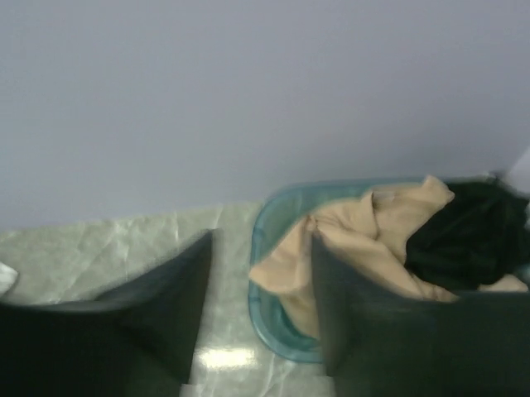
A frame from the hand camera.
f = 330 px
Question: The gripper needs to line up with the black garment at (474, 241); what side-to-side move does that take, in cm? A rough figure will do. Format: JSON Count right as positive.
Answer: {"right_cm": 26}

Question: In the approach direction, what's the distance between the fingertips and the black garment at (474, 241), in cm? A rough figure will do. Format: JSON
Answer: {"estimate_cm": 13}

